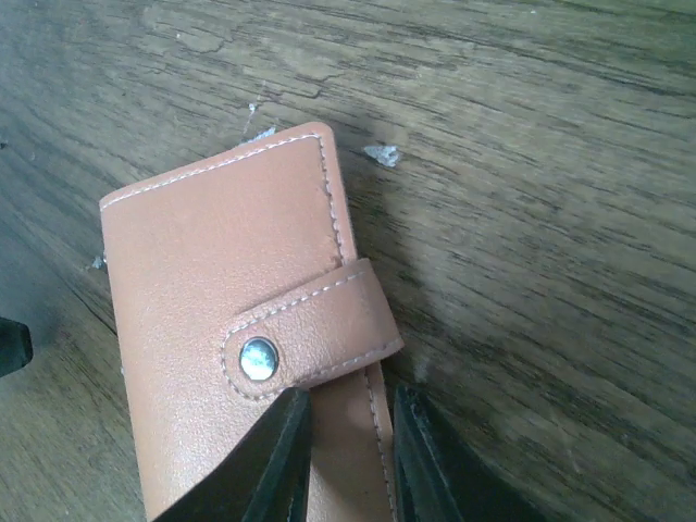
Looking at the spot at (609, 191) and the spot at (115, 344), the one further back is the spot at (115, 344).
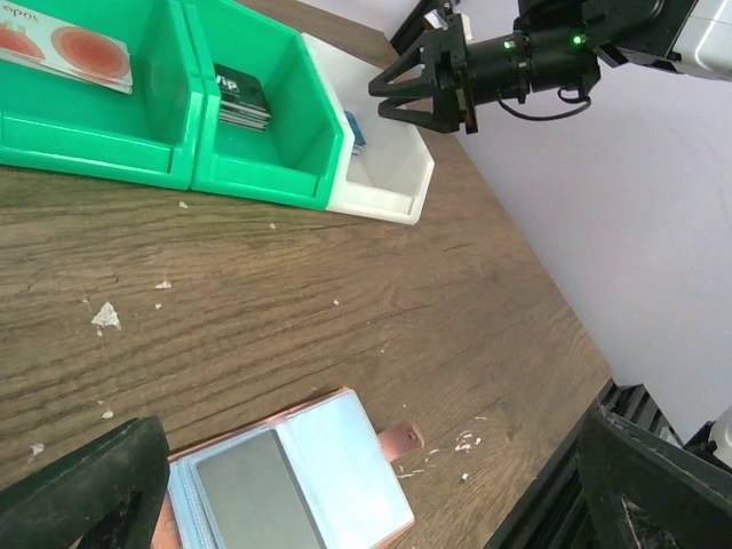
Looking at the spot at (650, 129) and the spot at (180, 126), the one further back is the spot at (650, 129).
